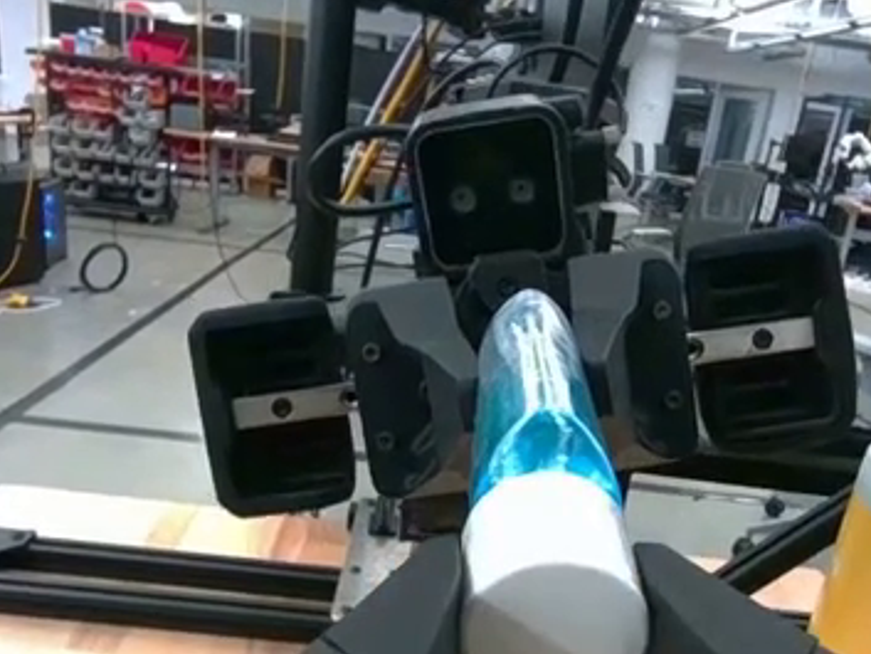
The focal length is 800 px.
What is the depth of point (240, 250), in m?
5.027
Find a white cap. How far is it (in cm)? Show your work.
Pixel: (553, 640)
Edges: (470, 588), (640, 588)
Apparent size = 640 - 470 = 170 px
True size ~ 1.9 cm
Distance = focal length * true size / apparent size = 800 * 1.9 / 170 = 8.9 cm
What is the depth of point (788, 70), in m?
4.629
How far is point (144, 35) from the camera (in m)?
4.807
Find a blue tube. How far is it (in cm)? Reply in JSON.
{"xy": [539, 425], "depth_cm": 11.8}
